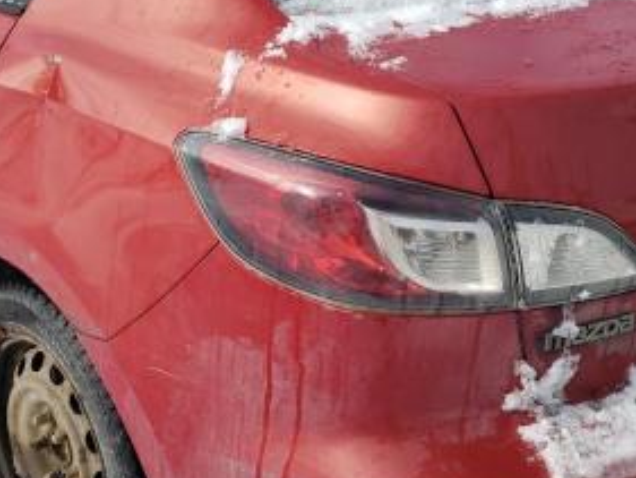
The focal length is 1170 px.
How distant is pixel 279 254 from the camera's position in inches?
63.6

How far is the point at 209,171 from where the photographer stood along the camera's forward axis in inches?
65.7

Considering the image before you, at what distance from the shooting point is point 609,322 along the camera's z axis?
170cm

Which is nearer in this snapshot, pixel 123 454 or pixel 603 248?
pixel 603 248

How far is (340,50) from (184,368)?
52 cm

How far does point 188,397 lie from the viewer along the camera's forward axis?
5.81ft

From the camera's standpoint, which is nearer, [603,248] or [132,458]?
[603,248]

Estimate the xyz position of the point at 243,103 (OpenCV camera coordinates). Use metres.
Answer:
(-0.11, -0.20, 1.67)

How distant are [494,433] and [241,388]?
1.19ft

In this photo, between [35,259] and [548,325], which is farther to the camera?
[35,259]

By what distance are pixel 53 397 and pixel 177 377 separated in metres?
0.48

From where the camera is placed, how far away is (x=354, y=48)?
1.69 m

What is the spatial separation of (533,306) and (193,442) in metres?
0.55

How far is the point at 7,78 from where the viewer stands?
6.61 ft

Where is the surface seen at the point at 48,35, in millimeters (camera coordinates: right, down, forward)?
(-462, -348, 1966)

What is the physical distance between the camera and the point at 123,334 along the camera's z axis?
1.84 metres

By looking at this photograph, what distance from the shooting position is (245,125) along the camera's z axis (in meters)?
1.65

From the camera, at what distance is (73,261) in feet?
6.23

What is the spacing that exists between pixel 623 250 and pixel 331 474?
0.51 meters

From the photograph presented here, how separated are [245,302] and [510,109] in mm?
454

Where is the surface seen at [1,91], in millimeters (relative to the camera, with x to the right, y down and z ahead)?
(-558, -259, 2027)
